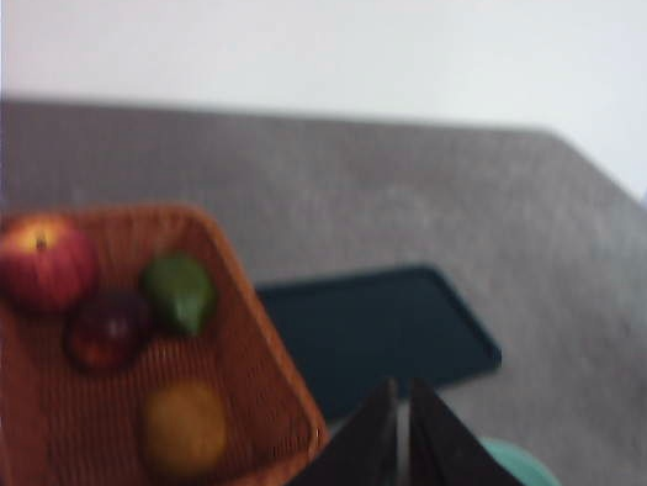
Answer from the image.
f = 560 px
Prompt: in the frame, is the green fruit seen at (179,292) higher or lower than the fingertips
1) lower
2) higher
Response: 2

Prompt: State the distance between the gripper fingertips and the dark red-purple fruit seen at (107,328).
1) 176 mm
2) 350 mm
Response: 2

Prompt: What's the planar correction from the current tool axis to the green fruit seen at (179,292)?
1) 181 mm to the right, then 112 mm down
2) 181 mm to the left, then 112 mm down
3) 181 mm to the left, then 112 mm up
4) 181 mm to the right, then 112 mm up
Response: 2

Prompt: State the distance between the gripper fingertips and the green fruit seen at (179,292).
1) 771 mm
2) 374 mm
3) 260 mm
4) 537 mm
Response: 2

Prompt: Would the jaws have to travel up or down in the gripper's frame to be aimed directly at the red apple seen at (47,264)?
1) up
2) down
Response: 2

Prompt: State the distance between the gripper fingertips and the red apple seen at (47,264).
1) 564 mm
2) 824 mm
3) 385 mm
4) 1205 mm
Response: 3

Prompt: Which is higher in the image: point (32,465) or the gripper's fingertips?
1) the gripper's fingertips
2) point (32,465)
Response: 1

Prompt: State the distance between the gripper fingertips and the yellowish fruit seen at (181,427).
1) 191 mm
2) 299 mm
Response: 2

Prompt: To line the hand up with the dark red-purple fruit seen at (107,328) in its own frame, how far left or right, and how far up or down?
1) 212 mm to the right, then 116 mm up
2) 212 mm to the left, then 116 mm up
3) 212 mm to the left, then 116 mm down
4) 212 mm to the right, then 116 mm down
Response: 3

